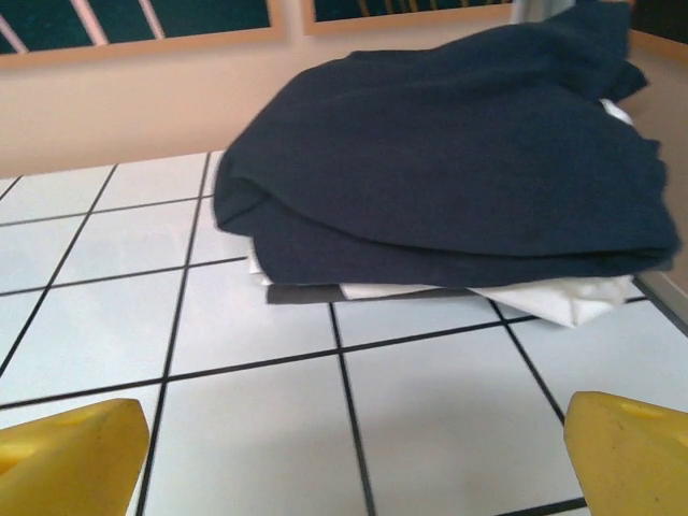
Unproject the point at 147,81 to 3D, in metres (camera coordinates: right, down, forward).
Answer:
(-0.197, -0.183, 0.424)

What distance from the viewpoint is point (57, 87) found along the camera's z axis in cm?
41.5

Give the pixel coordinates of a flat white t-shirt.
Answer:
[548,298]

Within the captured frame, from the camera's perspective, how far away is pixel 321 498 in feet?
0.601

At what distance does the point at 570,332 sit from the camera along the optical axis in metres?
0.243

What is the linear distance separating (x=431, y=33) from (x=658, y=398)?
39.1 cm

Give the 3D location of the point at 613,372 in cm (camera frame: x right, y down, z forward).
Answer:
(14.2, 5.8, 22.1)

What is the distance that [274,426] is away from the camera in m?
0.211

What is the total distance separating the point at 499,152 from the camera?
21.3 cm

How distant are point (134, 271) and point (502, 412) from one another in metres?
0.264

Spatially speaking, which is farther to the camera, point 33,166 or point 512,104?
point 33,166

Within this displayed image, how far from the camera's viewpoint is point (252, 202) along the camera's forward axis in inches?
8.73

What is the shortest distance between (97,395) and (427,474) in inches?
7.06

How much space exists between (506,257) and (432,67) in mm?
138

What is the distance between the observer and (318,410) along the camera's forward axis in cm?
21.6

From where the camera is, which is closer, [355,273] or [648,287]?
[355,273]

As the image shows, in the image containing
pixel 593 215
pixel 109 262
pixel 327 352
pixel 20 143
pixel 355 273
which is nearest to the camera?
pixel 593 215

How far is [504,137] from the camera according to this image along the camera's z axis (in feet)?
0.718
